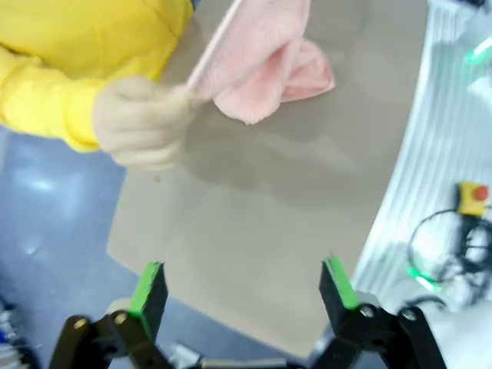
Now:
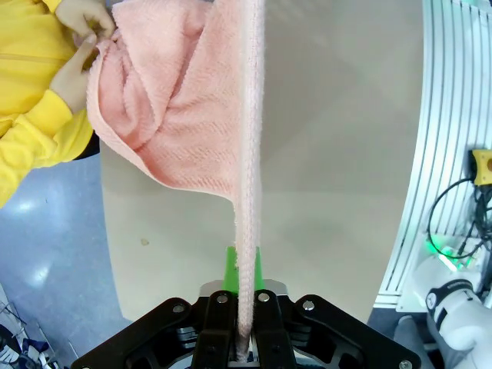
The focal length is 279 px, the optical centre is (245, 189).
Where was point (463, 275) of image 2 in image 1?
[438, 295]
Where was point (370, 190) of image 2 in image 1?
[354, 174]
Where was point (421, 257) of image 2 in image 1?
[400, 276]
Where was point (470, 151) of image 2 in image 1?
[457, 184]
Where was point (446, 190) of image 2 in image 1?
[429, 216]
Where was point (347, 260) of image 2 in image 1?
[324, 235]
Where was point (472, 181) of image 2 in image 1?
[455, 210]
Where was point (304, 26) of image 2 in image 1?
[328, 46]
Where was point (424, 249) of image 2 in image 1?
[404, 269]
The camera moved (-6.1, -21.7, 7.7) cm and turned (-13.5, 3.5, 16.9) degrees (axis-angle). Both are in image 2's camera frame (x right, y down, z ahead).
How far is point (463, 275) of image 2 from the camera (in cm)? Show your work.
In image 1: (438, 295)
Lens distortion: too large to triangulate
Estimated depth ≈ 48.9 cm
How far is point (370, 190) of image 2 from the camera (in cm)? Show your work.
In image 1: (354, 174)
Lens distortion: too large to triangulate
Estimated depth ≈ 45.1 cm
